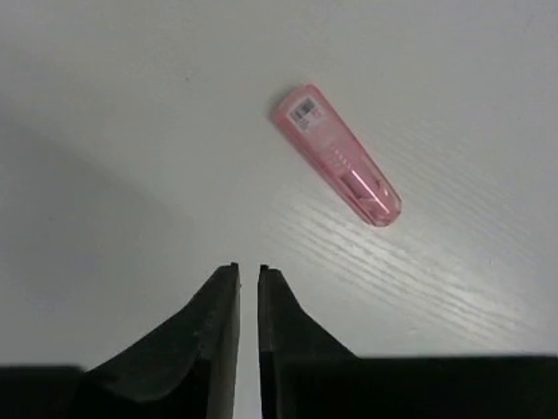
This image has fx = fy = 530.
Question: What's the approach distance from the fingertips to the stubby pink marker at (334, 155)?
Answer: The stubby pink marker at (334, 155): 0.113 m.

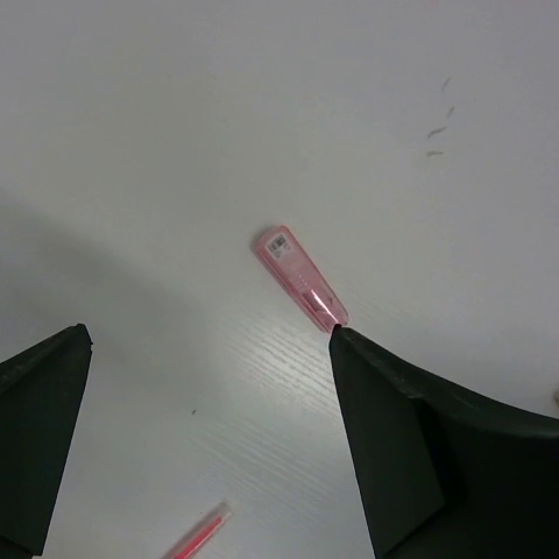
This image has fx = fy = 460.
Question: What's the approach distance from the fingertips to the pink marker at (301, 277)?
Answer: The pink marker at (301, 277): 0.120 m.

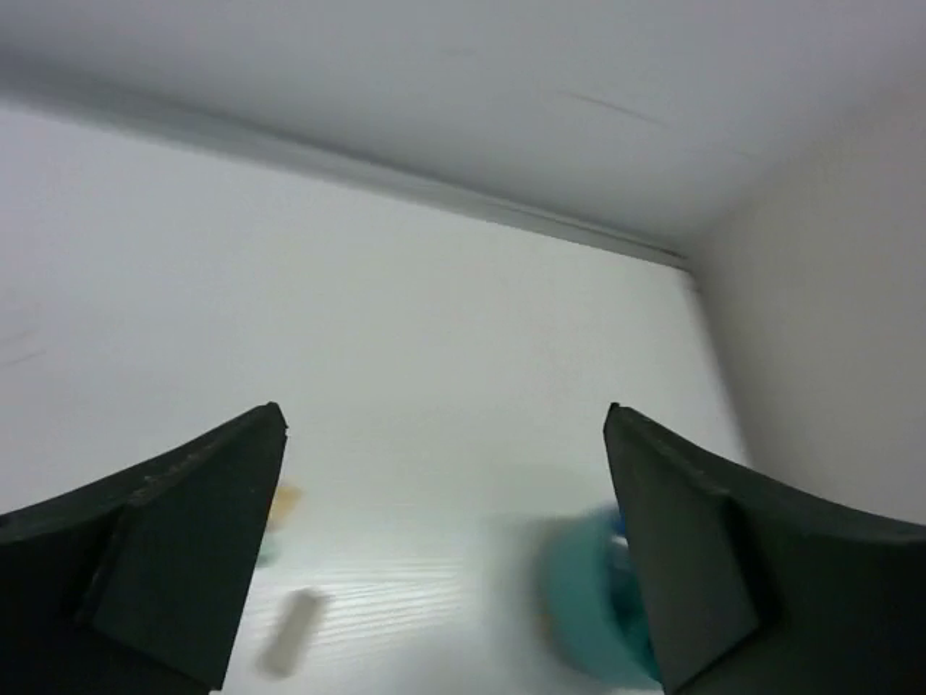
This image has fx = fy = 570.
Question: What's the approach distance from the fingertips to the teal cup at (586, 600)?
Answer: The teal cup at (586, 600): 0.048 m.

